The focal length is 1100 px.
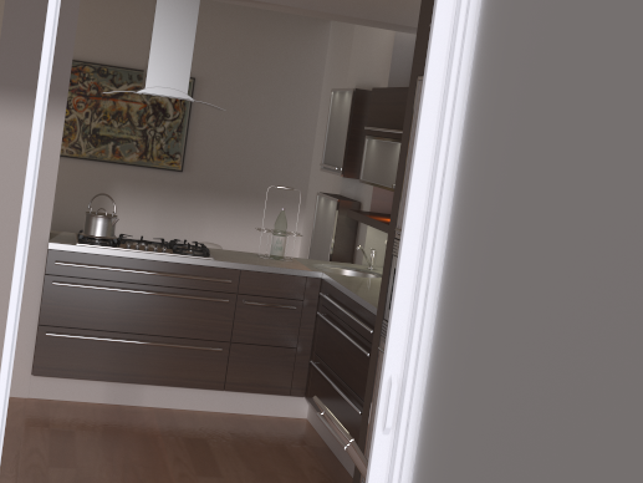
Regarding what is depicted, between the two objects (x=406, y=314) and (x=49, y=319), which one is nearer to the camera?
(x=406, y=314)

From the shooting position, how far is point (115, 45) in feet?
29.7

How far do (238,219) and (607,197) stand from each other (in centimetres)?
643

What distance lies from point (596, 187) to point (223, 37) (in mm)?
6437

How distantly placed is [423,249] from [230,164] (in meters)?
6.37

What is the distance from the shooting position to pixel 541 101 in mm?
3141

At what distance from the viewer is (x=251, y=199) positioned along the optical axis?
31.1ft

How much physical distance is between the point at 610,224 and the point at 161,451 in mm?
3186

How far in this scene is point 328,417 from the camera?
4.31 metres

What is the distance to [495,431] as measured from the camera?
10.6 ft

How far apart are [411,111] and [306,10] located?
5.34ft

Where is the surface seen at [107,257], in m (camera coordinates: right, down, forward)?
(-1.21, 0.09, 6.26)

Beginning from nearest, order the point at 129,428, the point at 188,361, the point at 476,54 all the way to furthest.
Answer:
the point at 476,54 < the point at 129,428 < the point at 188,361

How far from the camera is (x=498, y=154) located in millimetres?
3132

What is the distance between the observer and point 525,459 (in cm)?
327

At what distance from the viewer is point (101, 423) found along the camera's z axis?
6.04m

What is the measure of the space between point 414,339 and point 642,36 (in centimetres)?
110

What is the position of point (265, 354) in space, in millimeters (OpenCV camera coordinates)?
(-329, 660, 6549)

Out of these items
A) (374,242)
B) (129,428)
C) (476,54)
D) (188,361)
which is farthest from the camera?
(374,242)

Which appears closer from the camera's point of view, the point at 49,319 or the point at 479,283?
the point at 479,283

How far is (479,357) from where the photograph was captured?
320cm

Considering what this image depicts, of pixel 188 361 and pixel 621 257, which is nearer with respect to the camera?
pixel 621 257

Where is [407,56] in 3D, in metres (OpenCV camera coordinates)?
(0.56, -1.20, 7.12)
